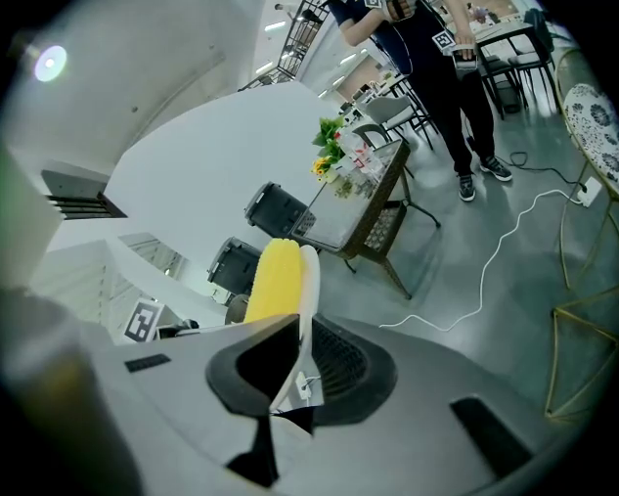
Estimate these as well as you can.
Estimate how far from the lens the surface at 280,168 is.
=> Close to 200.9 centimeters.
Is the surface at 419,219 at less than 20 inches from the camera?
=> no
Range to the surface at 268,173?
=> It's 197.5 centimeters away.
